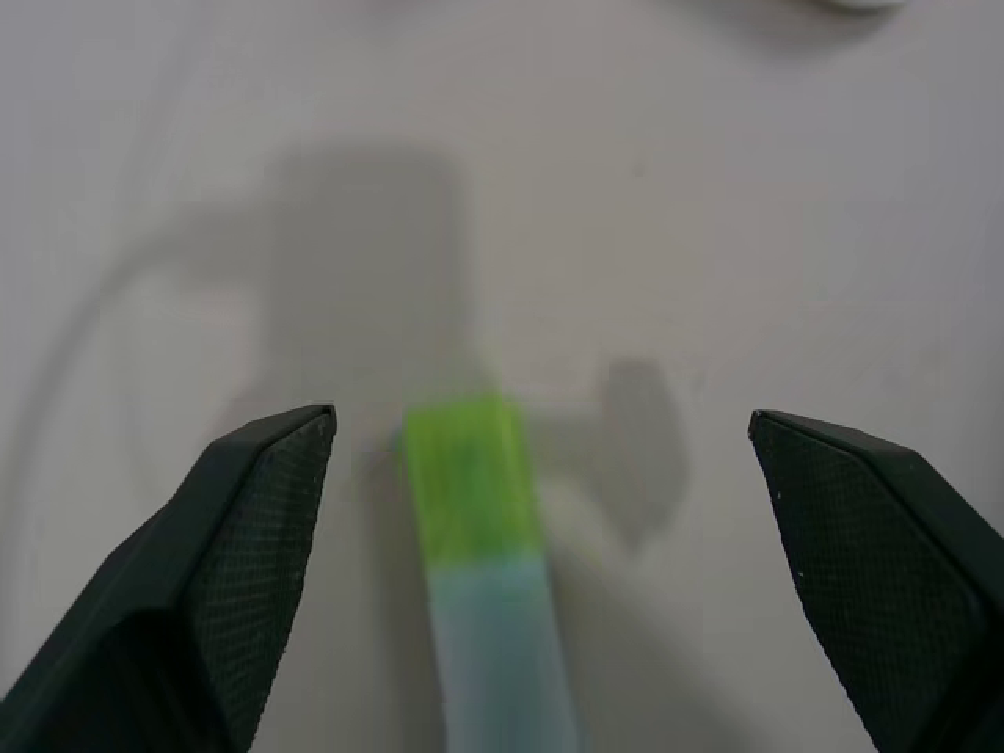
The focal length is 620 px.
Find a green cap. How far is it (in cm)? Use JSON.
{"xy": [465, 446], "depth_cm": 12.4}
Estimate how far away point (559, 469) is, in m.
0.136
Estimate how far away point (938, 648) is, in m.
0.062
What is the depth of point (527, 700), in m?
0.112
